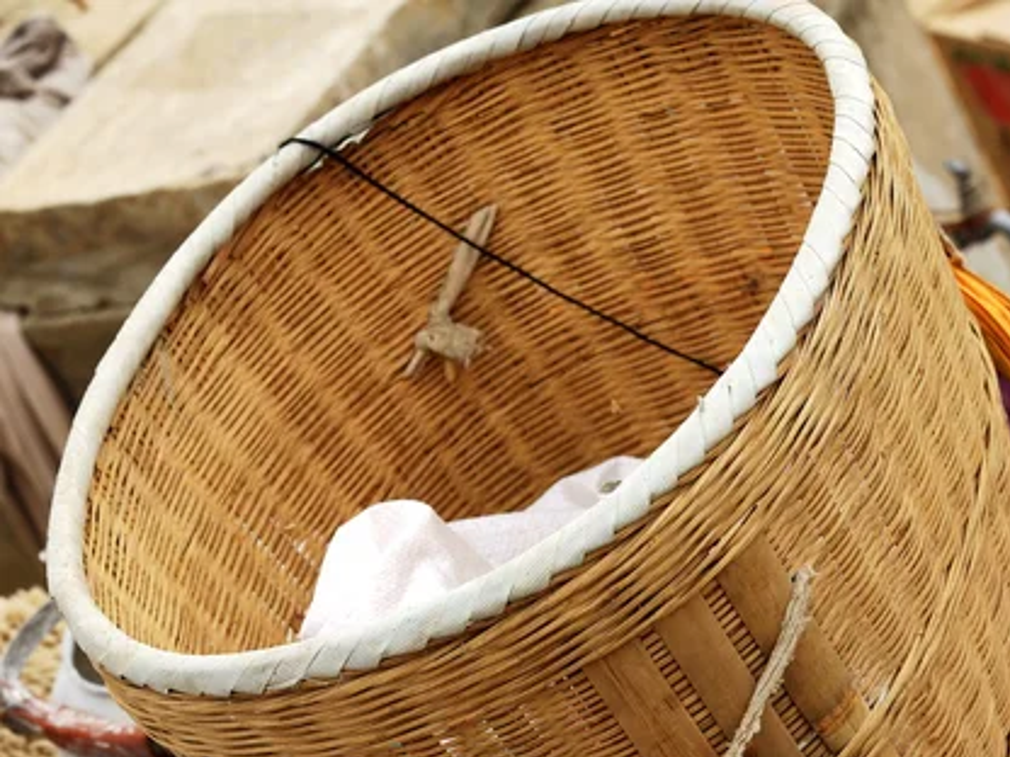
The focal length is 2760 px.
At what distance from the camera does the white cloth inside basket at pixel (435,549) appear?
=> 5.1 ft
